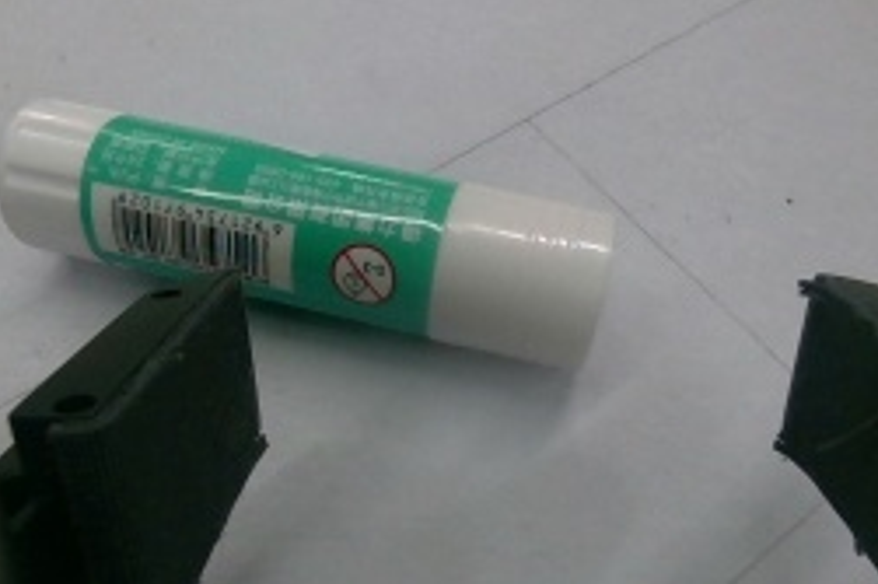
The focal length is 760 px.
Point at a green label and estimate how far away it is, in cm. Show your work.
Pixel: (201, 201)
Edges: (81, 184), (433, 257)
Size in pixels = √((433 - 81)² + (257 - 184)²) = 359 px
Physical size ≈ 5.6 cm
Depth = focal length × physical size / size in pixels = 760 × 5.6 / 359 = 11.9 cm
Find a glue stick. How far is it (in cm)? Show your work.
Pixel: (463, 264)
Edges: (284, 303), (315, 160)
Size in pixels = √((315 - 284)² + (303 - 160)²) = 146 px
Physical size ≈ 2.3 cm
Depth = focal length × physical size / size in pixels = 760 × 2.3 / 146 = 12.0 cm
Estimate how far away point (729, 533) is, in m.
0.120
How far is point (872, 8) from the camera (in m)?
0.178
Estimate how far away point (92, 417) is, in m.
0.070
